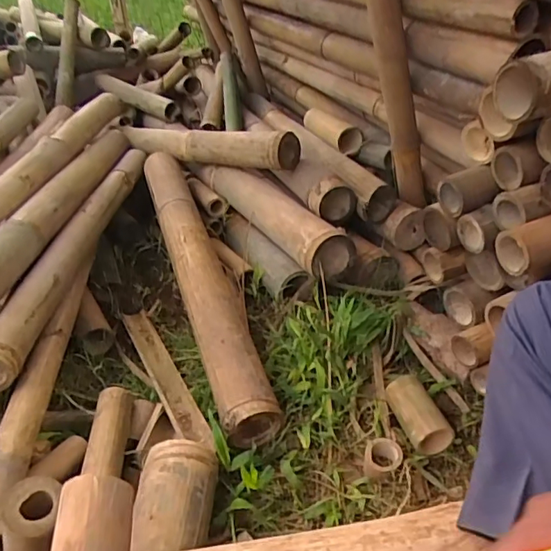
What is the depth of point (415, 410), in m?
0.68
